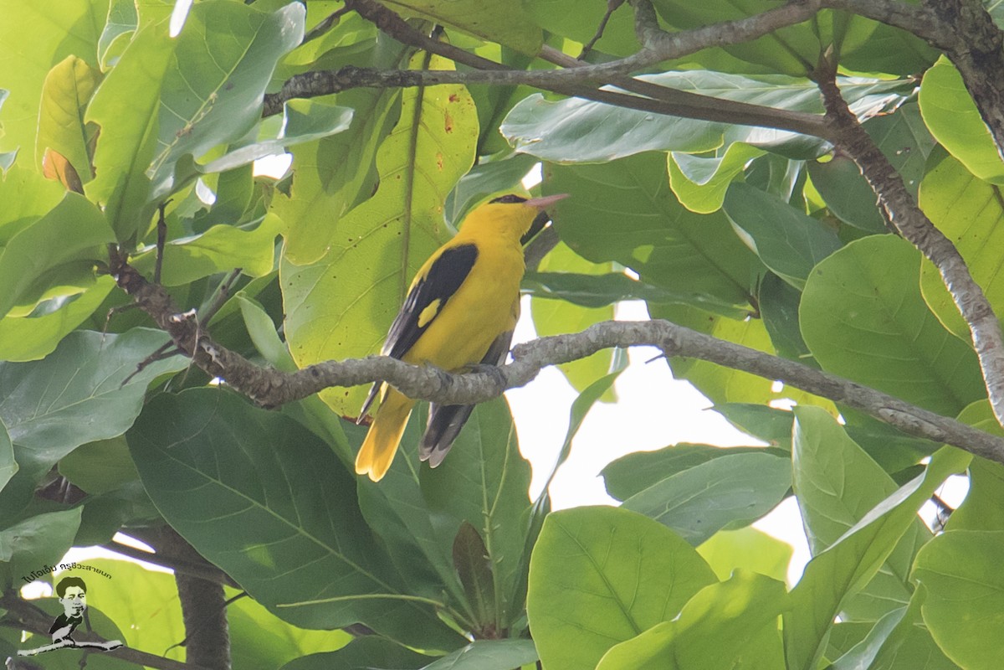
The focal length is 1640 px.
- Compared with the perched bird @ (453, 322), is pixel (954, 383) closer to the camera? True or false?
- True.
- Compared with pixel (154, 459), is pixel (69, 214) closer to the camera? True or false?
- True.
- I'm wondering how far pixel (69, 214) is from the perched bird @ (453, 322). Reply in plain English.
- From the perched bird @ (453, 322) to pixel (69, 214) it is 55.0 centimeters.
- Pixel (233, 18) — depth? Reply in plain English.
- Along the camera's viewing axis, pixel (233, 18) is 85.5 centimeters out.
